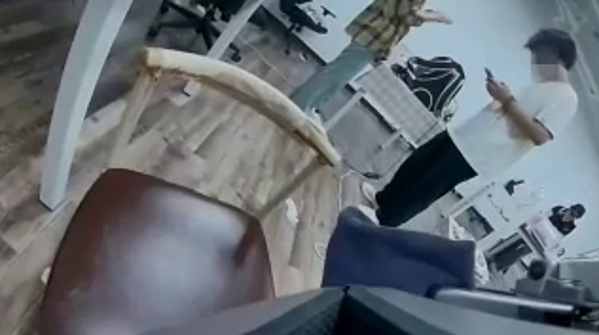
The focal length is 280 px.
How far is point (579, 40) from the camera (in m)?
2.981
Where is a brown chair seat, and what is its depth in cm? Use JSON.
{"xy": [150, 254], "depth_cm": 39.9}
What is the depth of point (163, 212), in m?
0.464
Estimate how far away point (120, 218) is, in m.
0.395
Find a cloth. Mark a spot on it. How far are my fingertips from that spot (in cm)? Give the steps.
Where the fingertips would meet: at (362, 287), depth ≈ 11.0 cm
Cloth: at (436, 163), depth ≈ 166.4 cm
Ahead = object depth - fingertip depth = 166.4 - 11.0 = 155.4 cm
Right of the fingertips ≈ 55.8 cm
Down from the fingertips ≈ -0.9 cm
Distance = √(ahead² + right² + down²) = √(155.4² + 55.8² + (-0.9)²) = 165.1 cm
